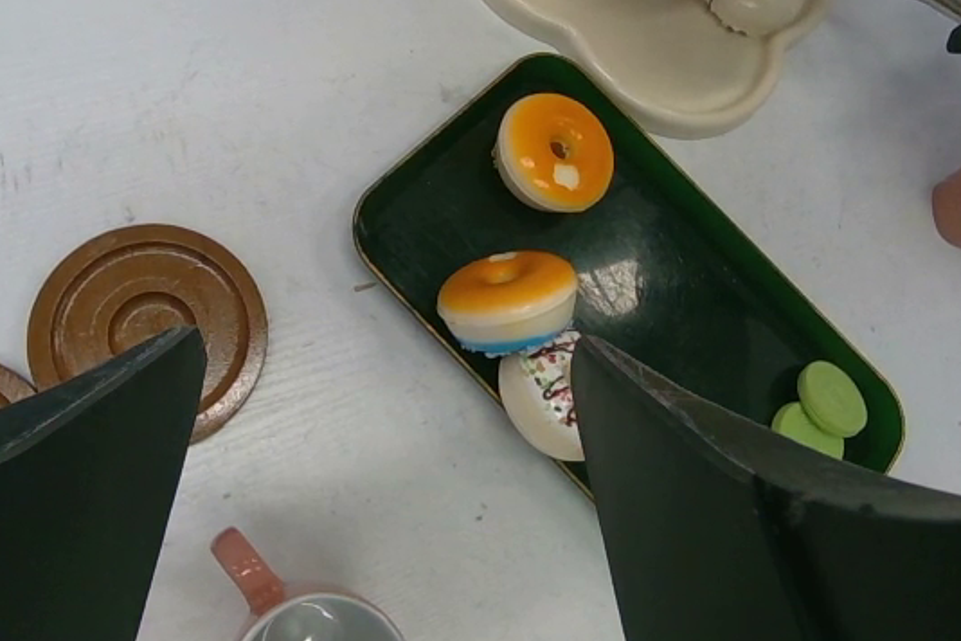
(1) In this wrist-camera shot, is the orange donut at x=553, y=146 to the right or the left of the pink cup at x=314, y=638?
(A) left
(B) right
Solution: B
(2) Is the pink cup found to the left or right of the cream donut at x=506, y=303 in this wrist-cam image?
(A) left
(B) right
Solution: A
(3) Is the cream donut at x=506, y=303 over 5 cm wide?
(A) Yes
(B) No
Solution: A
